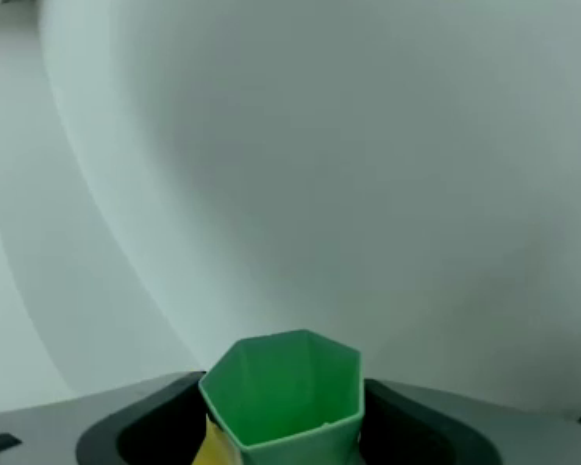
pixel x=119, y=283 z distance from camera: 0.364 metres.
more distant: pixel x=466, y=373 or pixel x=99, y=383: Pixel x=99, y=383.
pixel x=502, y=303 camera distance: 0.114 metres.
